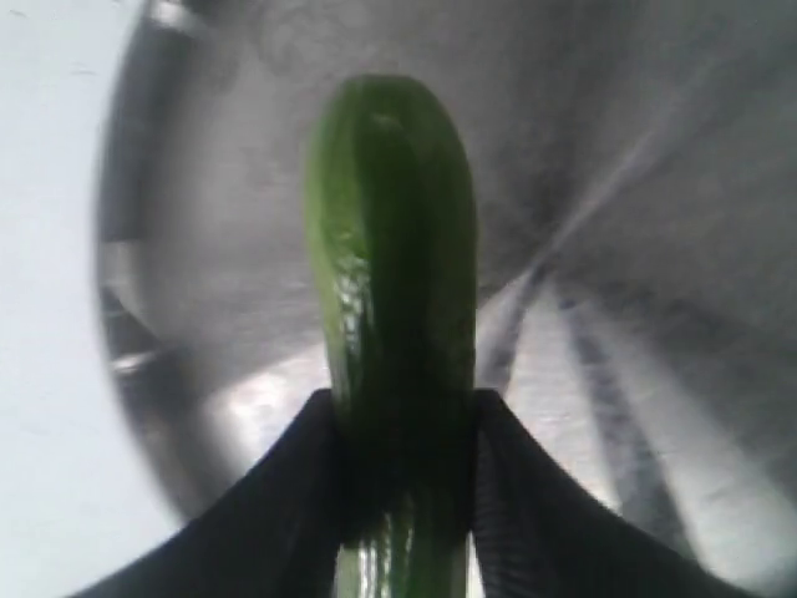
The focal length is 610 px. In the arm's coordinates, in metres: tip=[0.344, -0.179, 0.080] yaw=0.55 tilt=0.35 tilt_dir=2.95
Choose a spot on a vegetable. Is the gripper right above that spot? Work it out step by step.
Vegetable: at (392, 249)
Spot straight below the gripper: (405, 434)
Offset right in the image ≈ 0.003 m
Offset up in the image ≈ 0.038 m
Image right, in the arm's axes = (cos(yaw), sin(yaw)) = (cos(0.55), sin(0.55)) = (0.853, 0.523)
Image up, in the arm's axes = (-sin(yaw), cos(yaw)) = (-0.523, 0.853)
Move = offset right * image right + offset up * image up = 0.003 * (0.853, 0.523) + 0.038 * (-0.523, 0.853) = (-0.017, 0.034) m
Goal = tip + move = (0.344, -0.179) + (-0.017, 0.034) = (0.327, -0.145) m
Length of the move = sqrt((-0.017)^2 + 0.034^2) = 0.038 m
Lined up (within 0.02 m)? 0.038 >= 0.02, so no
